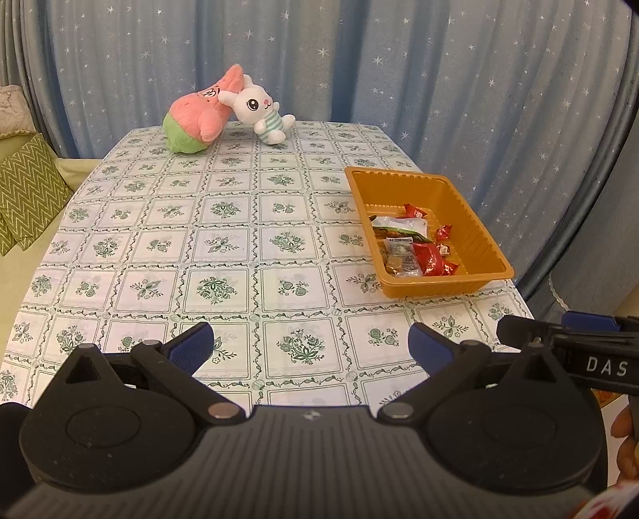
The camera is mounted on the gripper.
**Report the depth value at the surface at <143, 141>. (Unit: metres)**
0.685 metres

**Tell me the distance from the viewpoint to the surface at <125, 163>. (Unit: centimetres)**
59.2 centimetres

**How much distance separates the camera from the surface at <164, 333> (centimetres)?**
31.8 centimetres

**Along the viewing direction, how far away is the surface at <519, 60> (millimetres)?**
635 millimetres

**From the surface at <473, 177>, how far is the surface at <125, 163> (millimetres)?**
1097 millimetres

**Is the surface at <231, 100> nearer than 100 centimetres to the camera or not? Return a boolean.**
true

